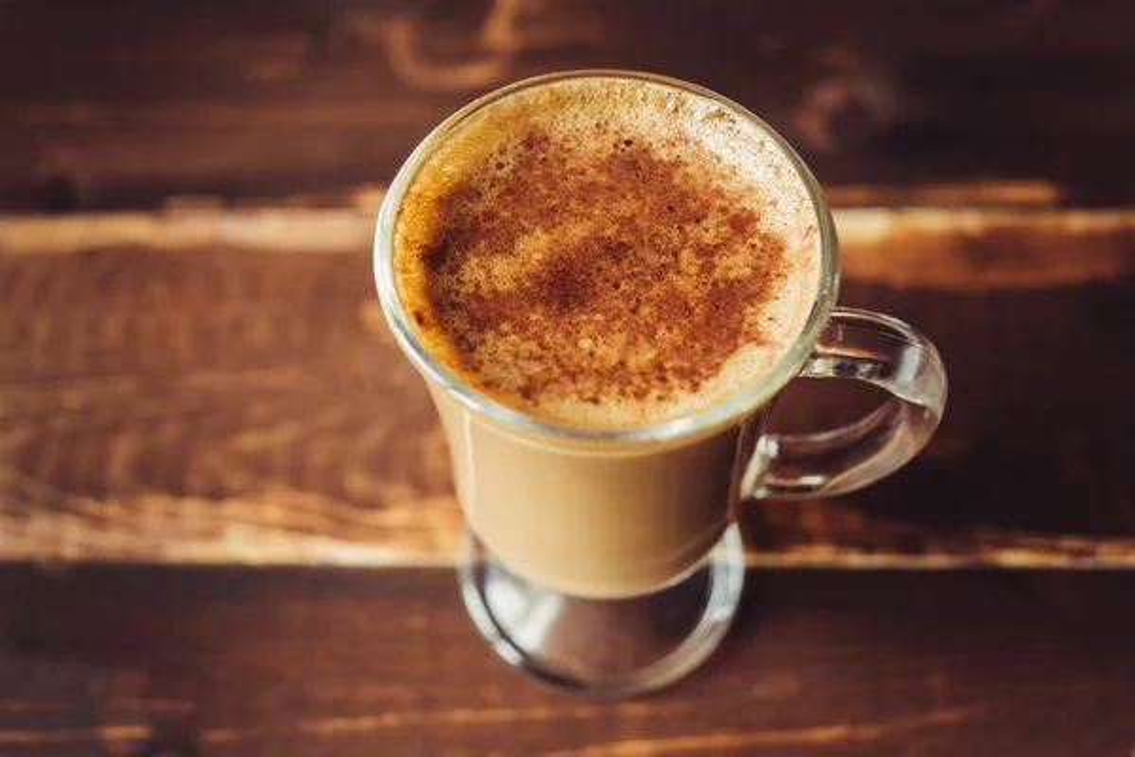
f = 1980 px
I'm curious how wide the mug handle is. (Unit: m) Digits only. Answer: 0.028
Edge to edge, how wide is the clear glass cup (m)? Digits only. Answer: 0.101
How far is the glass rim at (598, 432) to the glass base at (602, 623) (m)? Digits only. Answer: 0.112
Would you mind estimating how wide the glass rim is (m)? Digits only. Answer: 0.082
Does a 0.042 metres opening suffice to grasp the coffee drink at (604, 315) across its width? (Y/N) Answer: N
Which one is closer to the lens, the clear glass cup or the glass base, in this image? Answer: clear glass cup
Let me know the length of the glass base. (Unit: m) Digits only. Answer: 0.057
